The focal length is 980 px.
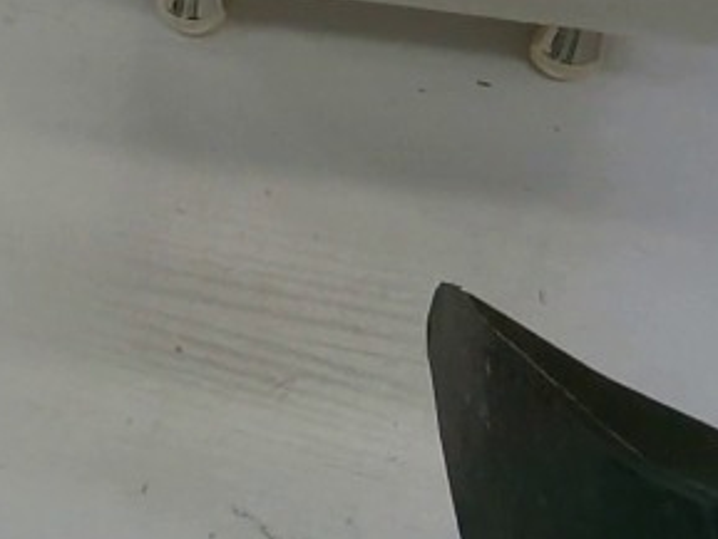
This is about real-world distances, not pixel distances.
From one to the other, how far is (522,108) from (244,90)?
0.302 ft

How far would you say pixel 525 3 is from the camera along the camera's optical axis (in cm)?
22.7

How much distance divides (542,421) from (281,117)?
22.9 centimetres

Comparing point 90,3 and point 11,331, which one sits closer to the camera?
point 11,331

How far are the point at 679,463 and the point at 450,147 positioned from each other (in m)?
0.242

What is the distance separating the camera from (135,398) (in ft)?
0.976

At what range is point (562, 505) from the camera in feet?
0.334

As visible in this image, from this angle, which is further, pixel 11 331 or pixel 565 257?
pixel 565 257

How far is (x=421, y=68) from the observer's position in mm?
330

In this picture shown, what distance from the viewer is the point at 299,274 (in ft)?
1.020

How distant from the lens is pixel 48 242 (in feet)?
1.000

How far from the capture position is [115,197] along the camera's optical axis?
1.017ft

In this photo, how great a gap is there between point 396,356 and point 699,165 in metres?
0.117

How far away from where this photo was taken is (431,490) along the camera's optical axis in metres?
0.300

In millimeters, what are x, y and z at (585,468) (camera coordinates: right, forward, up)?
(21, 96, -18)

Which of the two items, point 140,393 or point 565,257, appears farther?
point 565,257

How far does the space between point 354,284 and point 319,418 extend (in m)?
0.043

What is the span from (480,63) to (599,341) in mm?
98

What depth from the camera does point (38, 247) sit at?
0.304 meters

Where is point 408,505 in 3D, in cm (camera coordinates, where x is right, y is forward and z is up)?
(1.4, 29.9, -7.0)

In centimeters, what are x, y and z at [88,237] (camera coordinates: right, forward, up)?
(-8.8, 30.7, 1.0)
